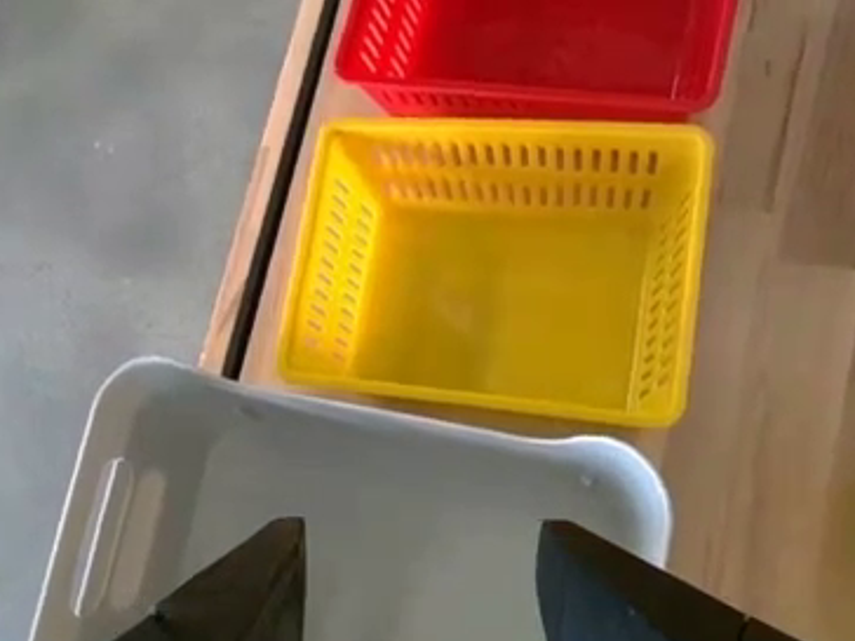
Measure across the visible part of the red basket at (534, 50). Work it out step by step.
True span ≈ 15.7 cm
Opposite edges: (337, 58), (726, 58)
Span in pixels = 726 - 337 = 389 px
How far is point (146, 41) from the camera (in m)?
1.545
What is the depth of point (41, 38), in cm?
162.6
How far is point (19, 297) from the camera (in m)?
1.519
